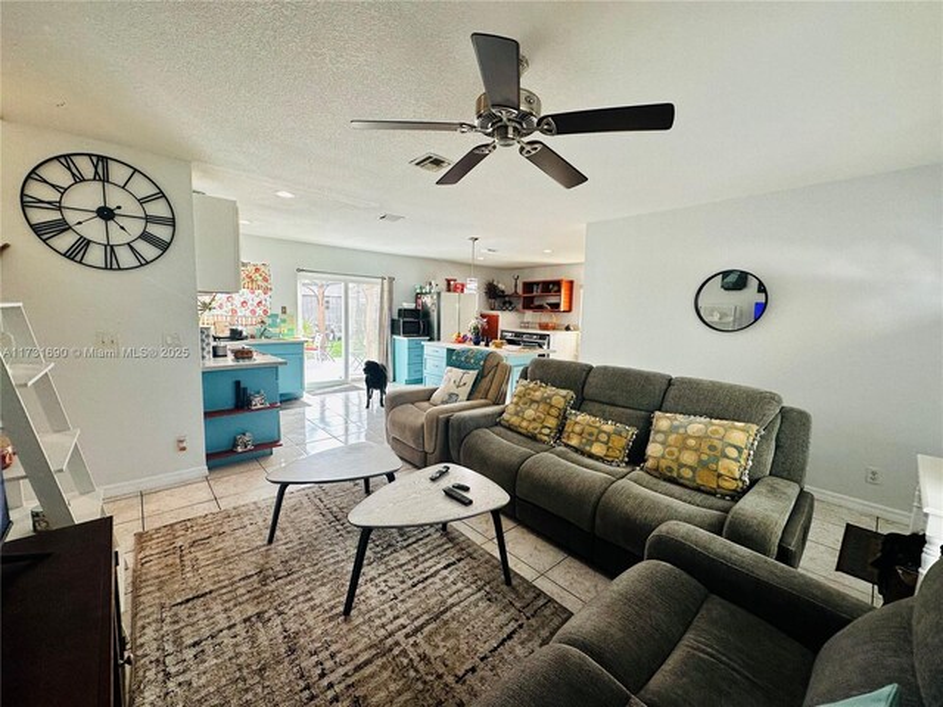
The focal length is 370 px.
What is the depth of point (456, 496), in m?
1.87
